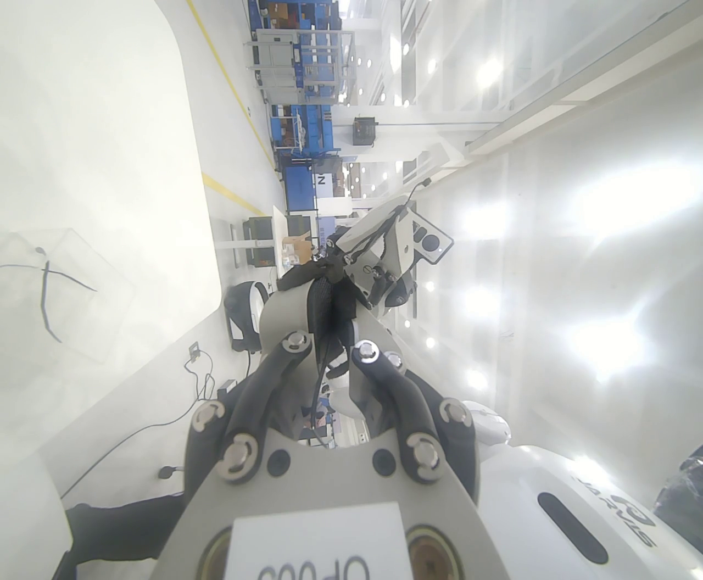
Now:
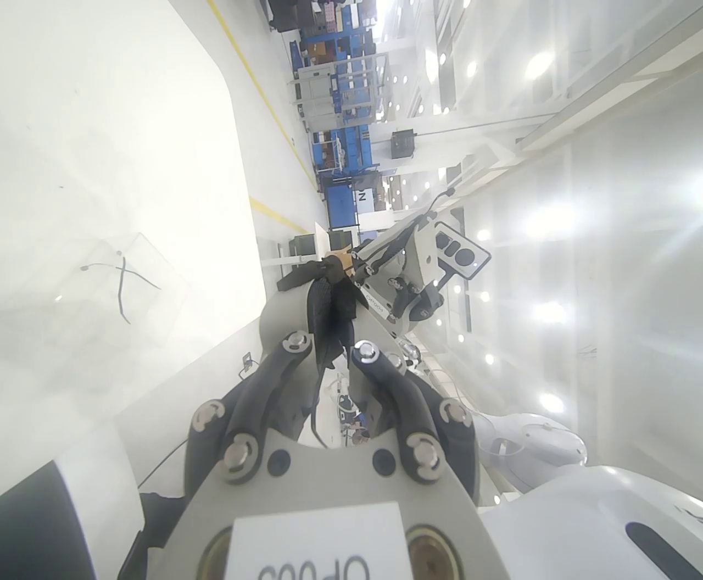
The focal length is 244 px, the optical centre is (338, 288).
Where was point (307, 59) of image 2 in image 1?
[267, 19]
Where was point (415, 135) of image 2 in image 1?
[376, 124]
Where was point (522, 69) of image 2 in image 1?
[475, 75]
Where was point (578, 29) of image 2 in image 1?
[522, 47]
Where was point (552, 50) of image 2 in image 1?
[501, 62]
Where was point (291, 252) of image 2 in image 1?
[245, 235]
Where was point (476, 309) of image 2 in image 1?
[422, 297]
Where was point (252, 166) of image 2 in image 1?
[201, 135]
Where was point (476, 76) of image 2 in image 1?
[435, 73]
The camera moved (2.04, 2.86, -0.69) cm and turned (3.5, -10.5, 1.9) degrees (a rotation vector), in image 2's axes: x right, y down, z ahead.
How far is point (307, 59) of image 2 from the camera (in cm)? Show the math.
In image 1: (267, 19)
Lens distortion: small
With the camera's turn undone = (267, 19) rotated by (-3.5, 10.5, -1.9) degrees = (309, 60)
Disparity in x = 309 - 307 = 2 px, too small to triangulate
Estimated depth ≈ 449.9 cm
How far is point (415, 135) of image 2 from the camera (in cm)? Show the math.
In image 1: (376, 124)
Lens distortion: small
With the camera's turn undone = (376, 124) rotated by (-3.5, 10.5, -1.9) degrees = (416, 136)
Disparity in x = 416 - 415 = 1 px, too small to triangulate
Estimated depth ≈ 520.7 cm
